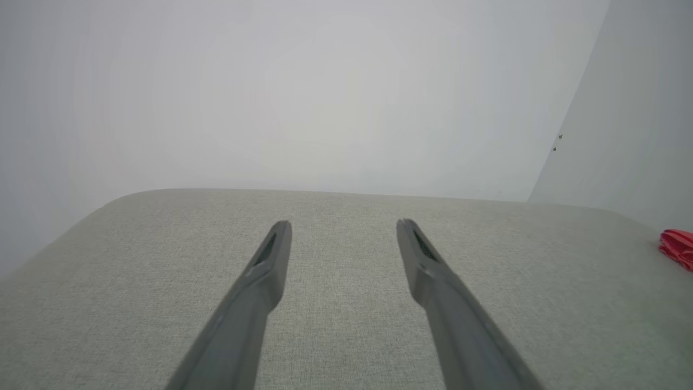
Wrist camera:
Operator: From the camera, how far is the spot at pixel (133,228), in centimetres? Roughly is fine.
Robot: 37 centimetres.
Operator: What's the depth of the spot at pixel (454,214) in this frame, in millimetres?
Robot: 471 millimetres.
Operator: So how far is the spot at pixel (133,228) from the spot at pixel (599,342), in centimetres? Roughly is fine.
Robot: 59 centimetres.
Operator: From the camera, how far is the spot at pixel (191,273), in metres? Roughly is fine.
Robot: 0.30 metres.
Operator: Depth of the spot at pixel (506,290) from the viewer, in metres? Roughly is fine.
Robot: 0.31 metres.
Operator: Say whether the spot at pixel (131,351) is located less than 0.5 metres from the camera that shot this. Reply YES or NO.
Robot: YES.
